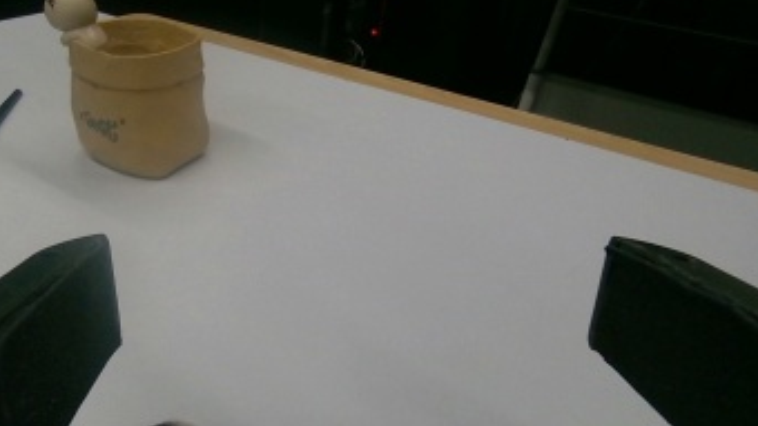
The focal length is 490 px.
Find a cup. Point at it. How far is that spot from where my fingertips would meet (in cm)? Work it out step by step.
Where the fingertips would meet: pixel (347, 260), depth ≈ 11.2 cm
Cup: pixel (139, 99), depth ≈ 26.8 cm
Forward = object depth - fingertip depth = 26.8 - 11.2 = 15.6 cm
Right of the fingertips ≈ -10.3 cm
Down from the fingertips ≈ -8.0 cm
Total distance = √(forward² + right² + down²) = √(15.6² + (-10.3)² + (-8.0)²) = 20.3 cm
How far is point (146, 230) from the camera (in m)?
0.260
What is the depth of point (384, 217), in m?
0.284
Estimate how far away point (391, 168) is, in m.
0.331
